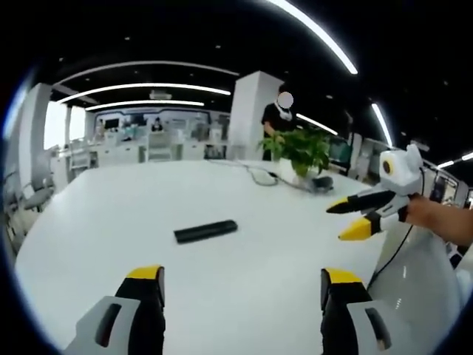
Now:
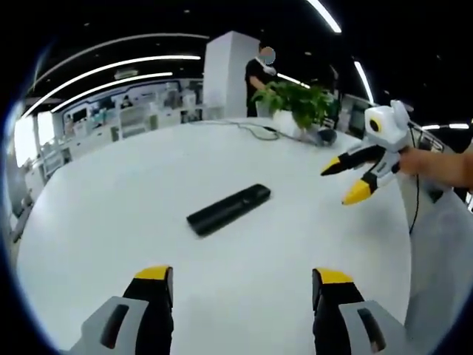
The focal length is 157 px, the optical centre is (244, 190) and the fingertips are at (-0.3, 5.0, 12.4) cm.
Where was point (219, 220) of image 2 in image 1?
[197, 237]
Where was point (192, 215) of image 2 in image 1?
[179, 230]
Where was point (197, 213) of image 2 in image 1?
[182, 230]
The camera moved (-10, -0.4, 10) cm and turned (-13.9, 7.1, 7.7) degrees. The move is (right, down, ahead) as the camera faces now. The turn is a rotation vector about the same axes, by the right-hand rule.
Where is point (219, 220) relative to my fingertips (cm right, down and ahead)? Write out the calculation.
In image 1: (197, 237)
Lens distortion: too large to triangulate
Estimated depth ≈ 21.2 cm
Right of the camera ≈ -3.4 cm
Down from the camera ≈ 4.2 cm
From the fingertips = (right, down, depth) - fingertips = (-3.4, 4.2, 21.2) - (-0.3, 5.0, 12.4) = (-3.1, -0.8, 8.8) cm
Between the fingers? no
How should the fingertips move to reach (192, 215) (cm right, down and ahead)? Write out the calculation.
In image 1: (179, 230)
Lens distortion: too large to triangulate
Estimated depth ≈ 21.2 cm
Right of the camera ≈ -7.3 cm
Down from the camera ≈ 3.6 cm
From the fingertips = (right, down, depth) - fingertips = (-7.3, 3.6, 21.2) - (-0.3, 5.0, 12.4) = (-7.0, -1.4, 8.8) cm
Between the fingers? no
